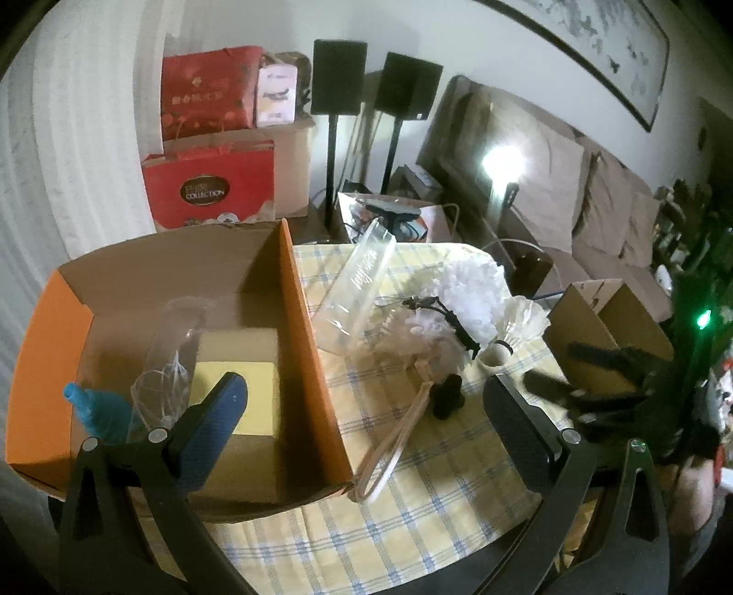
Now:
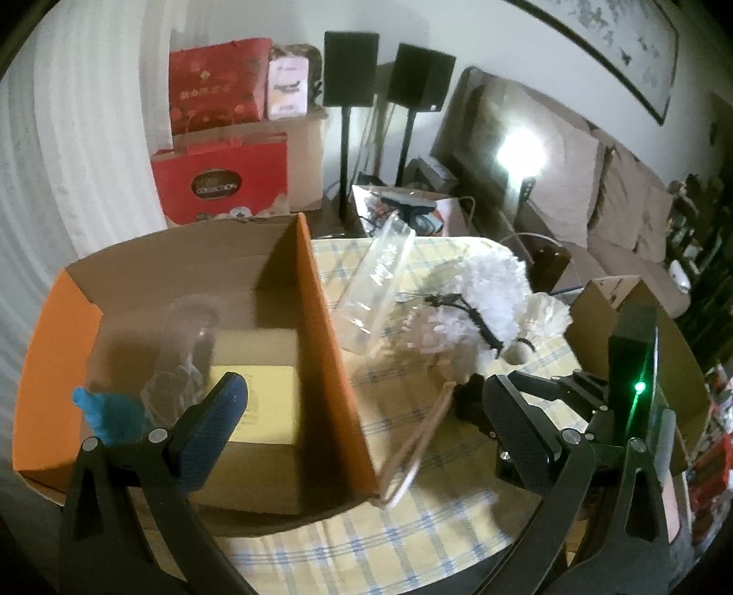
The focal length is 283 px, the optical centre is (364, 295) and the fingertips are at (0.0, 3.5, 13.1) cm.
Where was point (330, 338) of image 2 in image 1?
[308, 338]
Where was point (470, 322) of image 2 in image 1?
[447, 324]
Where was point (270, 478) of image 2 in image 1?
[250, 468]
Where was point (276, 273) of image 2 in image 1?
[260, 276]
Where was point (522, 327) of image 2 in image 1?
[499, 330]
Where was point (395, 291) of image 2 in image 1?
[375, 295]
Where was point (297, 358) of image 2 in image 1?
[277, 356]
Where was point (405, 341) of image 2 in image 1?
[384, 342]
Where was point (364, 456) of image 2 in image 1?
[341, 449]
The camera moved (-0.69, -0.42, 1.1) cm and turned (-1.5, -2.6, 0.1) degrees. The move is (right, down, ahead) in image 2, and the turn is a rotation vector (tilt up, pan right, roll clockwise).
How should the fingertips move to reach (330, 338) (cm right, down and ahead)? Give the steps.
In image 1: (308, 338)
Lens distortion: small
Corrected for the turn = (308, 338) rotated by (1.5, 2.6, -0.1) degrees = (321, 330)
Parallax in x = 321 − 330 = -9 px, too small to triangulate
Estimated depth ≈ 16.2 cm
Right of the camera = (x − centre x) × depth ÷ focal length = (330 − 364) × 16.2 ÷ 283 = -1.9 cm
Down from the camera = (y − centre y) × depth ÷ focal length = (338 − 295) × 16.2 ÷ 283 = 2.5 cm
Offset = (right, down, depth) − fingertips = (-1.9, 2.5, 16.2) − (0.0, 3.5, 13.1) = (-1.9, -1.0, 3.1) cm
Would the fingertips close on that exact spot? no
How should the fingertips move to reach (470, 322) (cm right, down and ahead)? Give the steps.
In image 1: (447, 324)
Lens distortion: small
Corrected for the turn = (447, 324) rotated by (1.5, 2.6, -0.1) degrees = (461, 317)
Parallax in x = 461 − 470 = -9 px, too small to triangulate
Estimated depth ≈ 24.3 cm
Right of the camera ≈ 9.7 cm
Down from the camera ≈ 2.5 cm
Offset = (right, down, depth) − fingertips = (9.7, 2.5, 24.3) − (0.0, 3.5, 13.1) = (9.7, -1.0, 11.2) cm
Would the fingertips close on that exact spot? no
